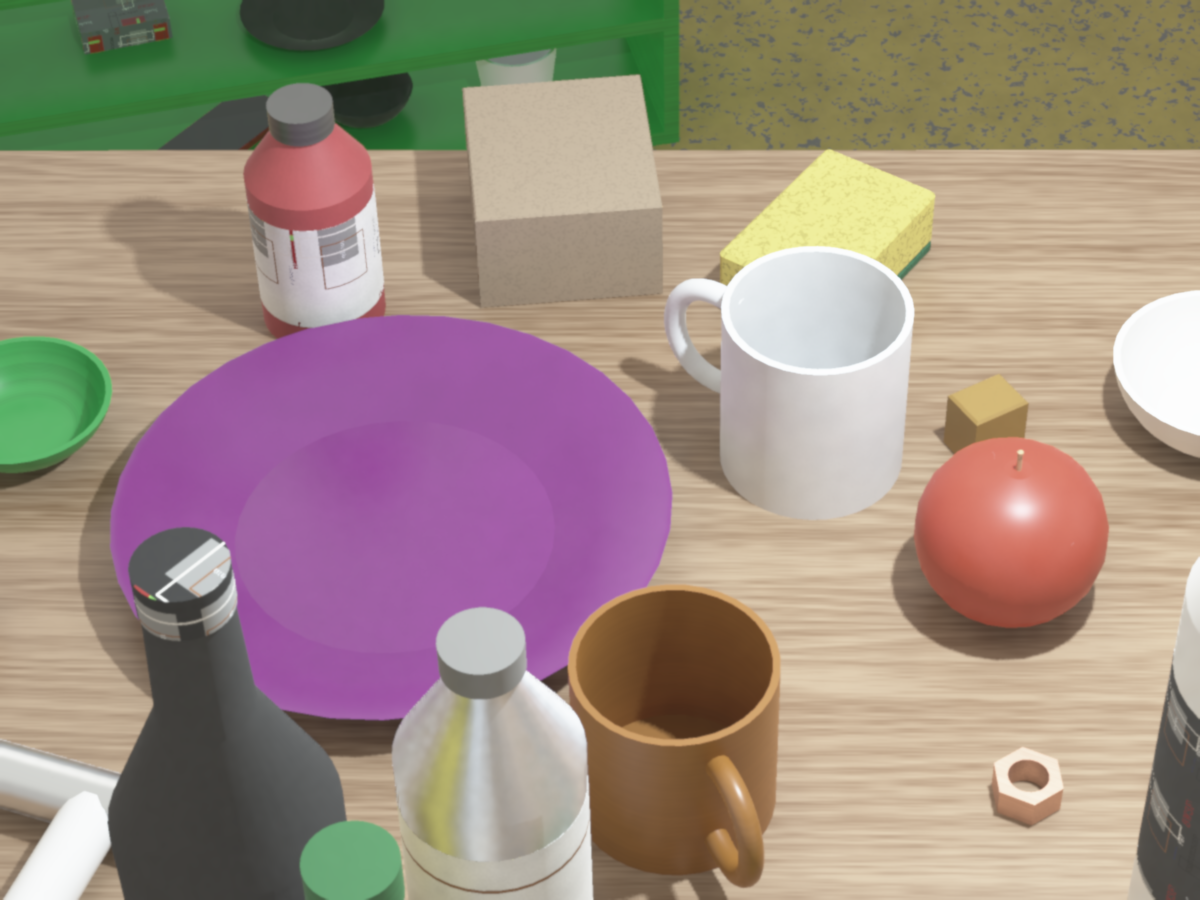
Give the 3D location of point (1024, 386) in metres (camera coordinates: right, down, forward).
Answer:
(0.199, -0.030, 1.288)

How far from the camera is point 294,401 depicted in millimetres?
1275

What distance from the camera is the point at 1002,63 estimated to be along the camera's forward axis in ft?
9.337

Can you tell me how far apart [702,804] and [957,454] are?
205 mm

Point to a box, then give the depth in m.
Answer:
[563, 191], 1.310 m

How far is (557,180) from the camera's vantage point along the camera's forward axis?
131.6 cm

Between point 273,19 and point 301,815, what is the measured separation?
1885 mm

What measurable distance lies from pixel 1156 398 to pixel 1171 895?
0.321 meters

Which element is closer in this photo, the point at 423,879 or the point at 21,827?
the point at 423,879

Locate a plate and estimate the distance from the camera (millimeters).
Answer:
[402,499], 1238 millimeters

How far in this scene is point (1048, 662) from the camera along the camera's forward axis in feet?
3.829

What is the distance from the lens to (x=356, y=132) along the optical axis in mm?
2762

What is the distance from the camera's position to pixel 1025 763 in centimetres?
111.5

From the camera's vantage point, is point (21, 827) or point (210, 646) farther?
point (21, 827)

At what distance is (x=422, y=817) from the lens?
95.4 cm

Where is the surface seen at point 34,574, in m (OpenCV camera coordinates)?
(-0.250, 0.055, 1.216)

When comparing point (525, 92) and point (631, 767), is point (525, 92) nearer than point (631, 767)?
No

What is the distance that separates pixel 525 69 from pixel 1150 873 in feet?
5.789

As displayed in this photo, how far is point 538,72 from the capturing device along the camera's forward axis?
8.852ft
